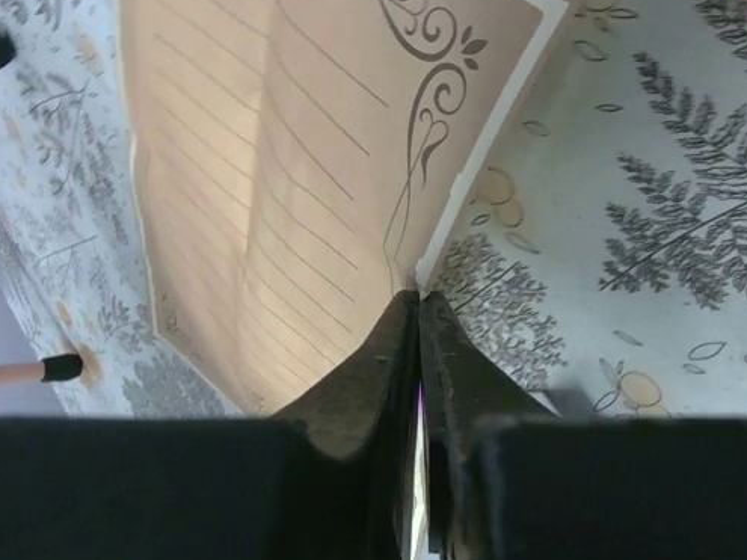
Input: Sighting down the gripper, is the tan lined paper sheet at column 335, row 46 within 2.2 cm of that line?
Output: No
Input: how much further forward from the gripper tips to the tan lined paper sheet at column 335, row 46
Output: 6.3 cm
